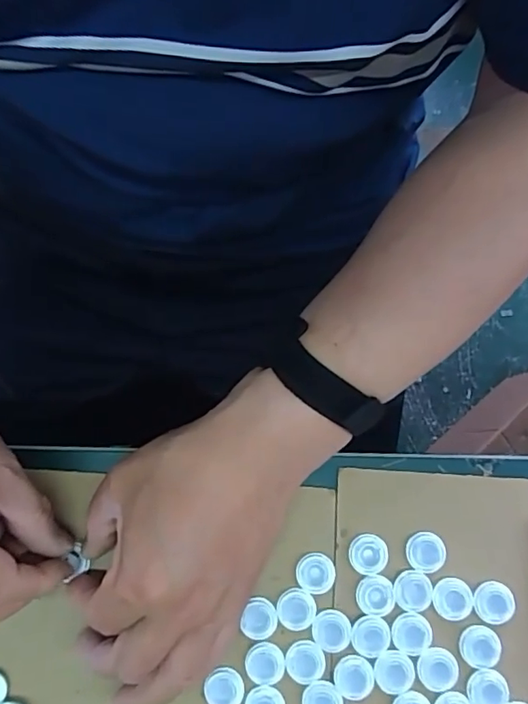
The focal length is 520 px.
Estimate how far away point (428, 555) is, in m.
0.307
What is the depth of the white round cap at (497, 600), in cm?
30.2
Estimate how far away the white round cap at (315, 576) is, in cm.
31.1
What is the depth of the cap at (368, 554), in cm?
31.2
